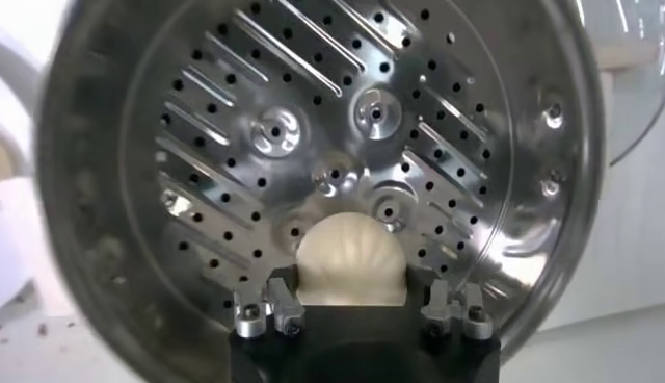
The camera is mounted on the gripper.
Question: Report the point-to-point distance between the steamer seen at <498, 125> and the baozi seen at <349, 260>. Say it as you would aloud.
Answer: six inches

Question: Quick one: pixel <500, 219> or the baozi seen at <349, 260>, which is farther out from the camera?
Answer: pixel <500, 219>

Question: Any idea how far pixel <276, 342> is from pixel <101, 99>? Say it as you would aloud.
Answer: six inches

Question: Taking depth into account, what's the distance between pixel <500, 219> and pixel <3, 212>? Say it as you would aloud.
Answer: eighteen inches

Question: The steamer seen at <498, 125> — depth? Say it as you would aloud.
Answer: ten inches

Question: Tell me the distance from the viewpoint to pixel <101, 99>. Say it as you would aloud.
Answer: seven inches

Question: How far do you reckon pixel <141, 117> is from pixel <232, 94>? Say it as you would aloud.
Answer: two inches

